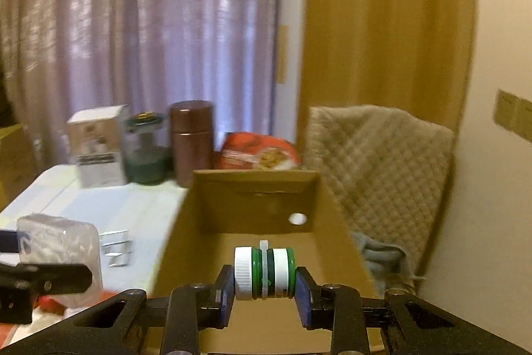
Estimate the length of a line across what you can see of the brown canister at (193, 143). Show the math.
True size ≈ 9.7 cm
Edges: (171, 144), (213, 143)
Size in pixels = √((213 - 171)² + (144 - 143)²) = 42 px
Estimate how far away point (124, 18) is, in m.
1.177
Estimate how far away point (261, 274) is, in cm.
12.7
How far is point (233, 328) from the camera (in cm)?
36.8
